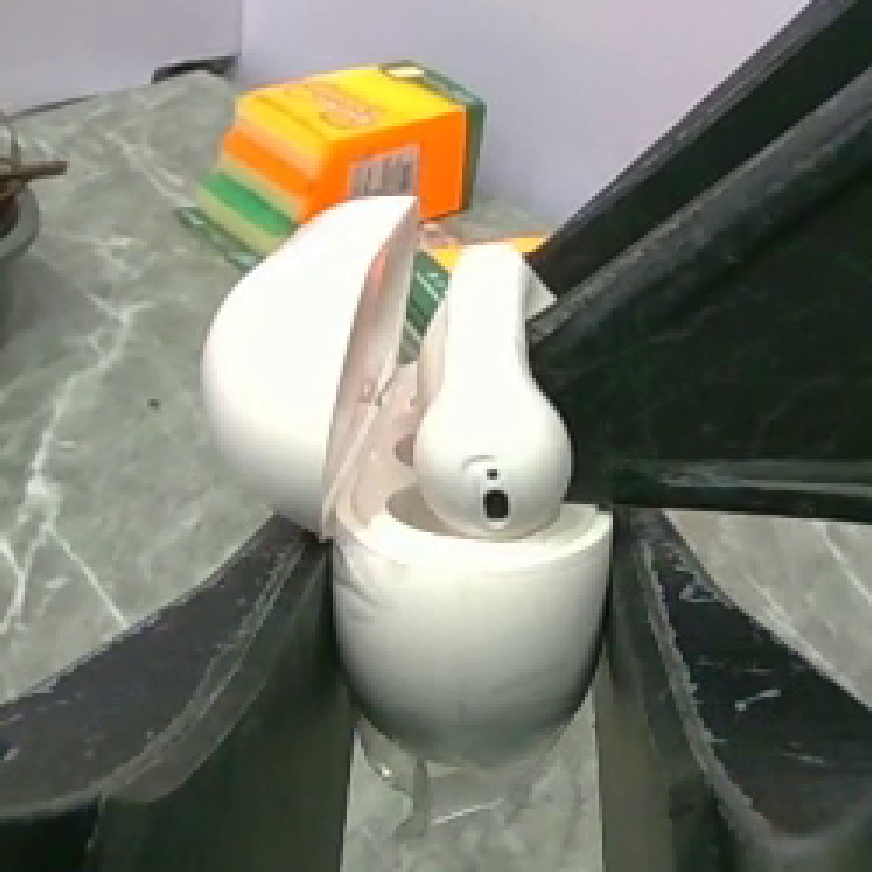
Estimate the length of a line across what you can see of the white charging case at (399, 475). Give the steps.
Real size ≈ 4.9 cm
Endpoints: (264, 261), (559, 729)
Apparent size = sqrt((559 - 264)^2 + (729 - 261)^2) = 553 px
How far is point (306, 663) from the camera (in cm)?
10.1
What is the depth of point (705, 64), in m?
0.777
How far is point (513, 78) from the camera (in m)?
0.852
